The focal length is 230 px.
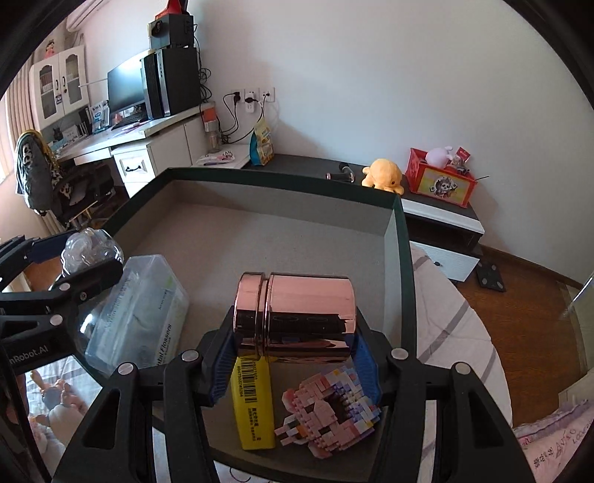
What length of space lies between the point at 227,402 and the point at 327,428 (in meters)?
0.068

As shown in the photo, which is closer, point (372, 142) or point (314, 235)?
point (314, 235)

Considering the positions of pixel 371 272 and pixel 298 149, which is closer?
pixel 371 272

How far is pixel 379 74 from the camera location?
2.527 ft

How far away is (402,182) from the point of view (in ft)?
3.283

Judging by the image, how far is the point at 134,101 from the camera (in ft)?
3.071

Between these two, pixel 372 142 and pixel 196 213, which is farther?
pixel 372 142

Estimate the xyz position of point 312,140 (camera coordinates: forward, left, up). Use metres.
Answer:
(1.114, -0.108, 0.606)

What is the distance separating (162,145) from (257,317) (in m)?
1.055

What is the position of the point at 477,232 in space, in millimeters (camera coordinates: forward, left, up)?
(784, -836, 102)

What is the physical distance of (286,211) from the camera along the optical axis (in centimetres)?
25.4

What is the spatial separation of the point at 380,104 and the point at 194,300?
115.3cm

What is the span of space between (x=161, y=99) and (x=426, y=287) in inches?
48.78

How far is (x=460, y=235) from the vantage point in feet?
2.925

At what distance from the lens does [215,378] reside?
6.7cm

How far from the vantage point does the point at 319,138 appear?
3.578 feet

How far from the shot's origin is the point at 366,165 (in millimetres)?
1124

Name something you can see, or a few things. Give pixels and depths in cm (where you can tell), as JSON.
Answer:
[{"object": "clear plastic case", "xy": [141, 312]}, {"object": "bottle", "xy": [89, 249]}, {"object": "rose-gold tin", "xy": [297, 316], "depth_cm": 9.4}, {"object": "box", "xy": [403, 260], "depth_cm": 15.7}, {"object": "low dark cabinet", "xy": [442, 212], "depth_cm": 85.0}, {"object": "yellow highlighter", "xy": [253, 401], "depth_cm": 11.7}]
